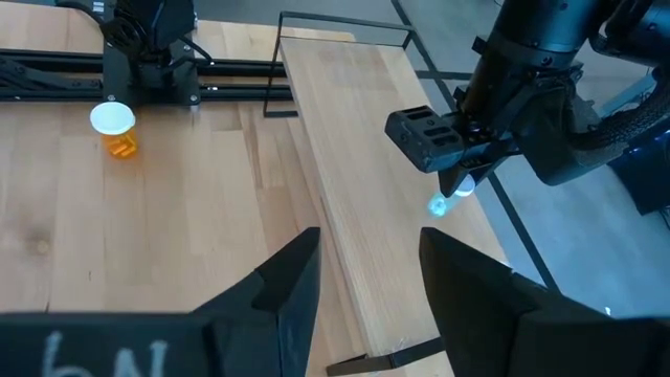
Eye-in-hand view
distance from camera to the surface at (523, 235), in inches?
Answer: Somewhere near 68.9 inches.
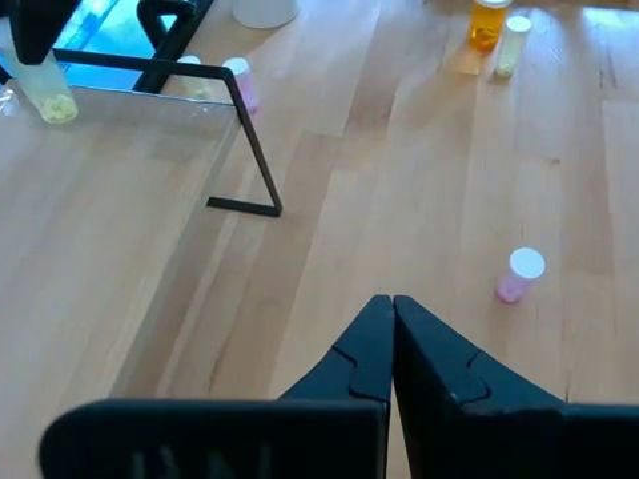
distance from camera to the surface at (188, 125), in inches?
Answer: Somewhere near 12.4 inches.
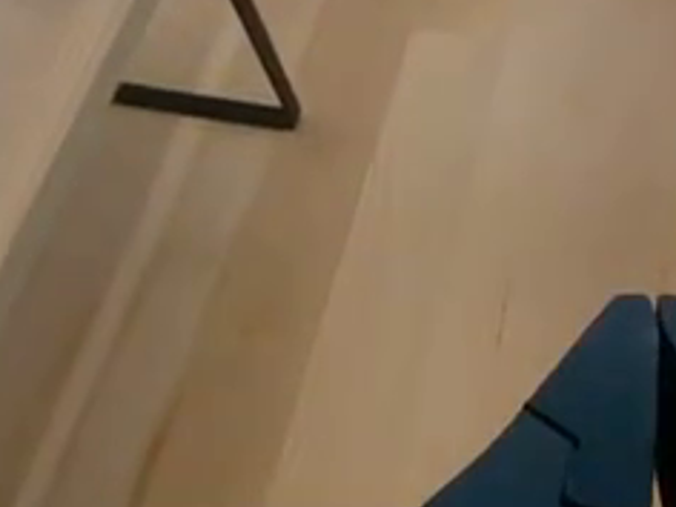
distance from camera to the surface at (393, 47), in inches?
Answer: Somewhere near 18.0 inches.
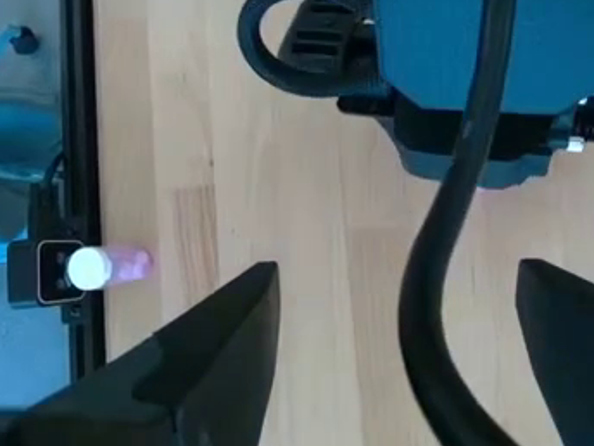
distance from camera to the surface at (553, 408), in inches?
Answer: Somewhere near 3.5 inches.
